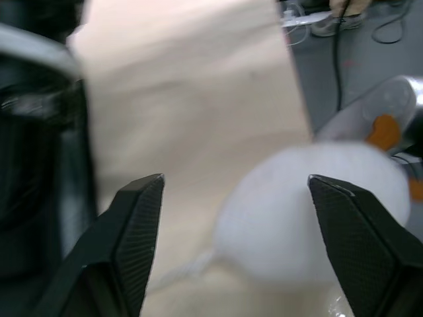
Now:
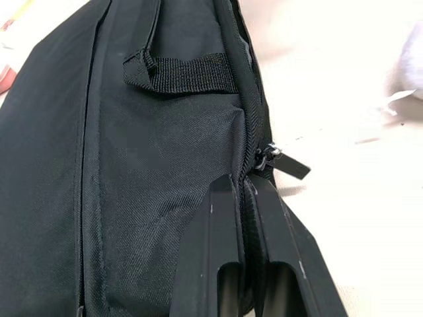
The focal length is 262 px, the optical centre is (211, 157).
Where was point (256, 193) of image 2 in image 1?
on the gripper
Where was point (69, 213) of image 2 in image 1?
out of view
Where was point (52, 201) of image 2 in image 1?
out of view
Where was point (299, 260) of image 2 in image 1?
on the gripper
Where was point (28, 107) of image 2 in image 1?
out of view
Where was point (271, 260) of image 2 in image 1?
on the gripper
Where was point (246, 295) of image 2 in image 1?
on the gripper
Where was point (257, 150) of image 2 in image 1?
moved
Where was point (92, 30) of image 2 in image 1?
out of view
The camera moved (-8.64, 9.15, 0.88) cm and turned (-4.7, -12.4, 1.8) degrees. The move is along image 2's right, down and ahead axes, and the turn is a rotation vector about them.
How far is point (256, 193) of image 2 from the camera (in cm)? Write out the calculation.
In image 1: it moves with the camera, so can't triangulate
Depth by eye ~ 7.7 cm
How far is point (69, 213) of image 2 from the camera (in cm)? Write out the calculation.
In image 1: out of view, so can't triangulate
Depth by eye ~ 13.3 cm
